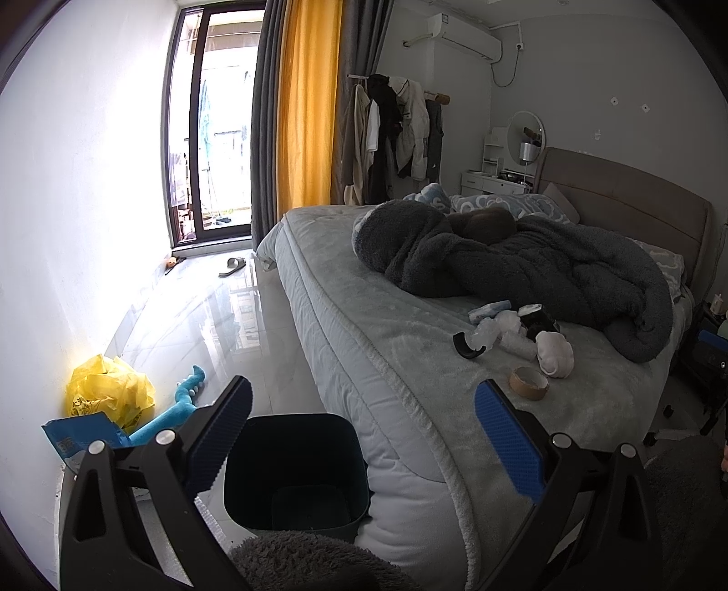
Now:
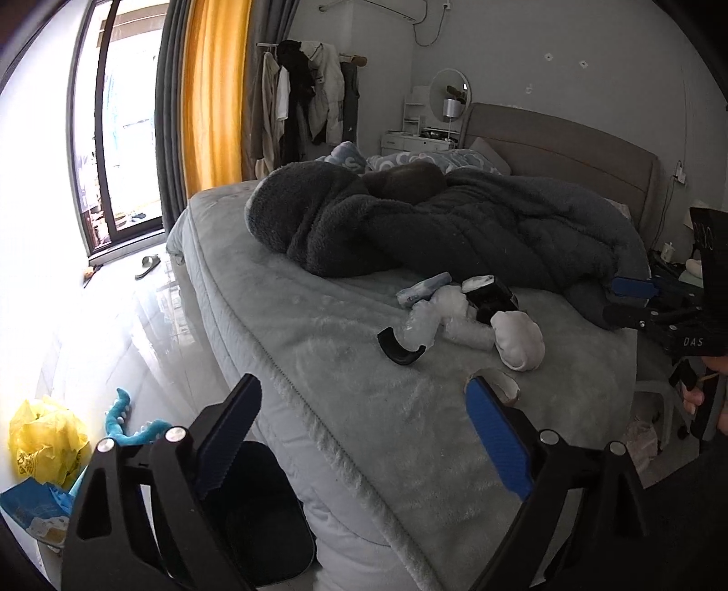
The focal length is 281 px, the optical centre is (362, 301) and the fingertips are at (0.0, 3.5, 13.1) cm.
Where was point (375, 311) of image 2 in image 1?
[451, 322]
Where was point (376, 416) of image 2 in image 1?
[445, 387]
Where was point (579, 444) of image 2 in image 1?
[590, 445]
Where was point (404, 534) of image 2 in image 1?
[455, 467]
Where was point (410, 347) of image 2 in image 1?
[475, 347]
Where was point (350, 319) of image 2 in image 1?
[433, 325]
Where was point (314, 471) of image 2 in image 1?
[393, 423]
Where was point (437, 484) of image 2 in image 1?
[481, 435]
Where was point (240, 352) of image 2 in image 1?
[343, 339]
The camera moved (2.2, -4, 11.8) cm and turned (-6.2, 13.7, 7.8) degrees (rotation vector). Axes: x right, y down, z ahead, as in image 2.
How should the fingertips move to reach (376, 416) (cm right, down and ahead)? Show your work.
Same point in image 1: (445, 387)
Lens distortion: small
With the camera's turn undone = (445, 387) rotated by (6.2, -13.7, -7.8) degrees = (383, 345)
Shift in y = 345 - 416 = -71 px
Pixels from centre = 345 - 301 = 44 px
Depth = (focal length * move down - pixels from centre * move ahead) / shift = (281 * (-4) - 44 * 11.8) / (-71) = (-1124 - 519.2) / (-71) = -1643.2 / (-71) = 23.1 cm
Right of the camera: about 1.2 cm
Down from the camera: about 10.0 cm
From the fingertips = (right, down, depth) - fingertips = (1.2, 10.0, 23.1) - (0.0, 3.5, 13.1) = (1.2, 6.5, 10.0) cm
Is that point where the fingertips would close? no
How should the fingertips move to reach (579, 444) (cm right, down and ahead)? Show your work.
Same point in image 1: (590, 445)
Lens distortion: too large to triangulate
Depth by eye: about 18.2 cm
Right of the camera: about 21.0 cm
Down from the camera: about 13.8 cm
From the fingertips = (right, down, depth) - fingertips = (21.0, 13.8, 18.2) - (0.0, 3.5, 13.1) = (21.0, 10.3, 5.1) cm
Is that point where the fingertips would close? no
